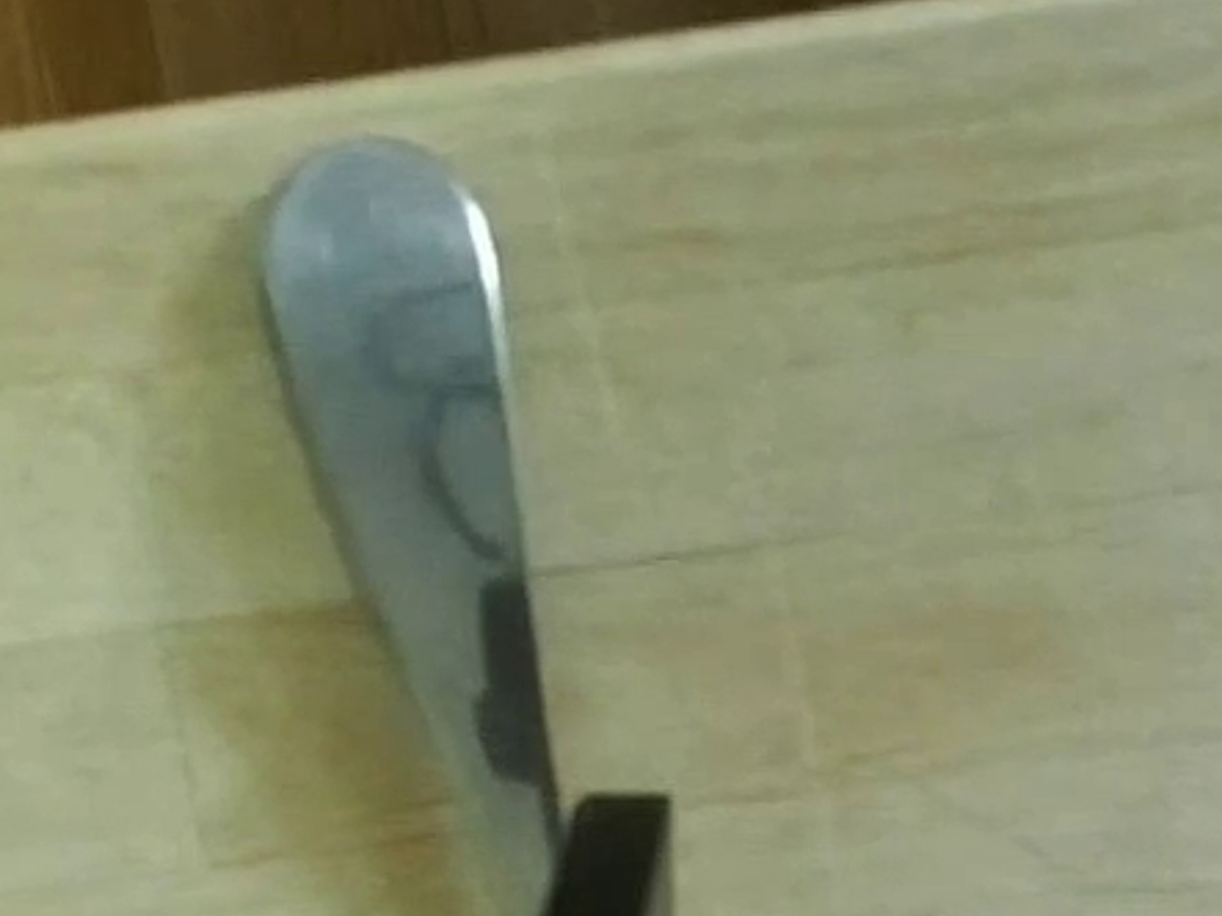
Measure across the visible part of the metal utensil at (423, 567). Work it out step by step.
Physical size ≈ 5.9 cm
Endpoints: (363, 140), (457, 804)
Size in the image = √((457 - 363)² + (804 - 140)²) = 671 px
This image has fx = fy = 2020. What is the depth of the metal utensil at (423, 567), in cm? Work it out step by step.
Depth = focal length · physical size / size in the image = 2020 · 5.9 / 671 = 17.8 cm
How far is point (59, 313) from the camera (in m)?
0.180
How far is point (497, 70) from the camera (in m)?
0.176
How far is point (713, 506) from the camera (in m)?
0.182
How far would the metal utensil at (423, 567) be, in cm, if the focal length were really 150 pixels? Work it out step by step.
Depth = focal length · physical size / size in the image = 150 · 5.9 / 671 = 1.3 cm
